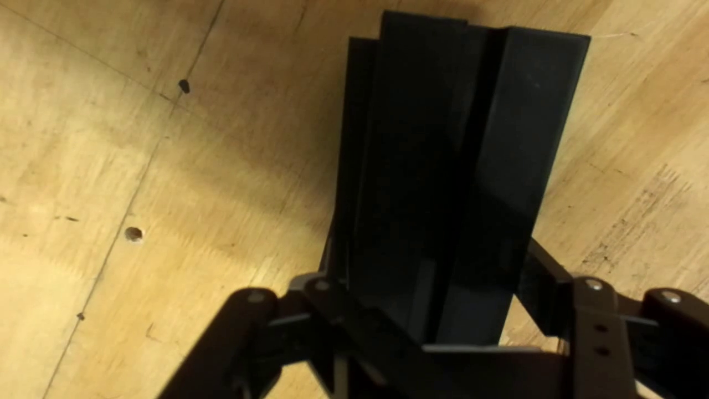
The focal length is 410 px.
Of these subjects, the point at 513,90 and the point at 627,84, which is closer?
the point at 513,90

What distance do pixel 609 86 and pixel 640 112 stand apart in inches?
0.86

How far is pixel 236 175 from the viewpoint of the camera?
21.8 cm

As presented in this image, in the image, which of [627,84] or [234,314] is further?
[627,84]

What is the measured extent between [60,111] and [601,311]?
24.7cm

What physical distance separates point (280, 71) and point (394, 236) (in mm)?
106

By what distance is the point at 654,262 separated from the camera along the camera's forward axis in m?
0.235

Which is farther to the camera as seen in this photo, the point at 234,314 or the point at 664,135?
the point at 664,135

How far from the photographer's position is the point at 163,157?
0.214m

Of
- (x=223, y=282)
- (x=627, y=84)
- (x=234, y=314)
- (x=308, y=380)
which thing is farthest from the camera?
(x=308, y=380)

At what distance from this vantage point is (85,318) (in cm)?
25.0

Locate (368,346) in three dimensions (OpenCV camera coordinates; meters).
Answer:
(0.003, 0.031, 0.088)

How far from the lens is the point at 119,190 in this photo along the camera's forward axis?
0.220 m

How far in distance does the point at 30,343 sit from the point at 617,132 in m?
0.364

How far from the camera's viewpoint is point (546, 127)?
0.430 ft

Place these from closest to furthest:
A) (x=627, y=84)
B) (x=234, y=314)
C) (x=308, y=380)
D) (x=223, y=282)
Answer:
(x=234, y=314) < (x=627, y=84) < (x=223, y=282) < (x=308, y=380)

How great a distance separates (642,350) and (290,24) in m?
0.184

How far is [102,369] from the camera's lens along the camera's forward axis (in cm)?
26.3

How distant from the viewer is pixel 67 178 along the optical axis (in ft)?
0.715

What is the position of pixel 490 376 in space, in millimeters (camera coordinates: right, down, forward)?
(29, 38, 88)

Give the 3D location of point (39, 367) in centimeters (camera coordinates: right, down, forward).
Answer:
(-20.5, 10.7, 26.3)

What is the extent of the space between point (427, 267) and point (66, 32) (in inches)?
7.83

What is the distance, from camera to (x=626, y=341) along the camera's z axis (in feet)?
0.298
